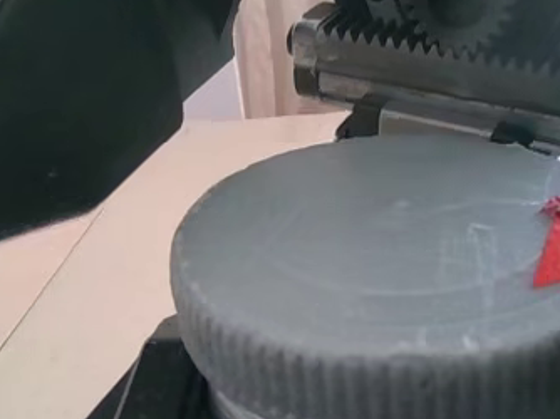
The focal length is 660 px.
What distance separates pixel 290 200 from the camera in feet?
0.245

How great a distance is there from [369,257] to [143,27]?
4.1cm

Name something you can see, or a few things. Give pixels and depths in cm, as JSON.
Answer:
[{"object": "lid", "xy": [413, 294], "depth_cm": 5.7}]

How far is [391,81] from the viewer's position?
108mm

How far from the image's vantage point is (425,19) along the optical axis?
0.099 metres

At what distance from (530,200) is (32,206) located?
5.2cm

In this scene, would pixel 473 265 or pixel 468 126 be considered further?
pixel 468 126

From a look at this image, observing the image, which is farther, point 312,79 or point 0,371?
point 0,371

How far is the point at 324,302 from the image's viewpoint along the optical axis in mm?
58

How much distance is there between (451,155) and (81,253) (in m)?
0.437

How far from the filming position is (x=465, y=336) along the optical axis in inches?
2.05

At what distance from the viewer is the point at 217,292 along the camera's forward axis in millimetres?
61

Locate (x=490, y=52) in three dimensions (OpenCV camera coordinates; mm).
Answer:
(30, -22, 94)

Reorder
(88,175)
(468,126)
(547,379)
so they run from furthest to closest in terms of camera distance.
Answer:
(468,126), (88,175), (547,379)

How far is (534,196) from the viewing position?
7.1cm

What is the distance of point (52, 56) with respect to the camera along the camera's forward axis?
7.0 cm

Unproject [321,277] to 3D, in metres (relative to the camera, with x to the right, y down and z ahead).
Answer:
(0.004, 0.006, 0.061)
